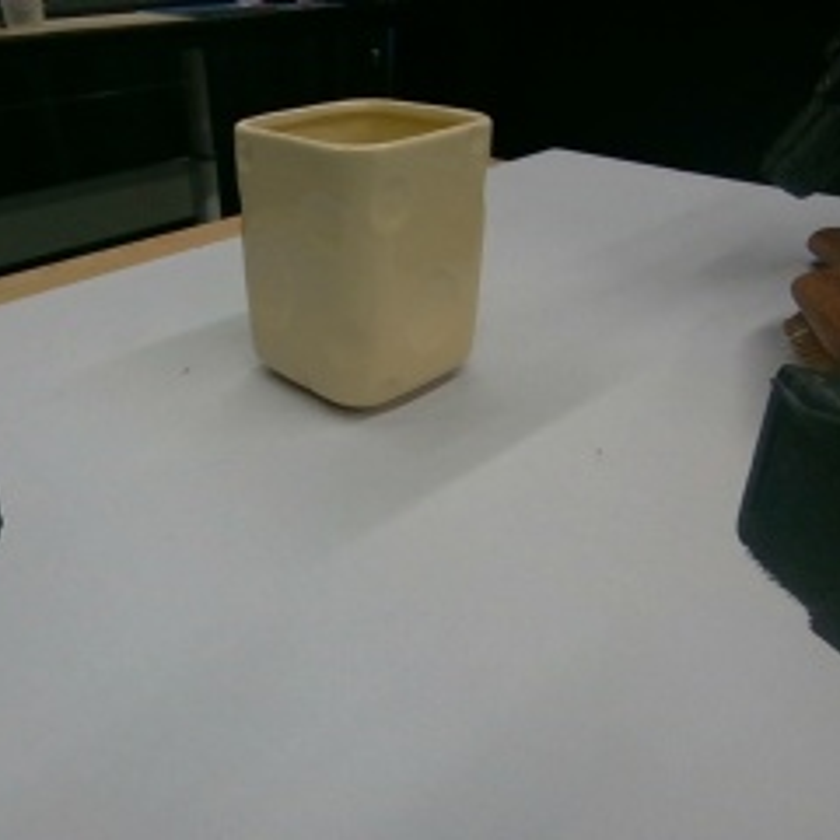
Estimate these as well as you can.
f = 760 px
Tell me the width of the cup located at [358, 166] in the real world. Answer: 9.8 centimeters.
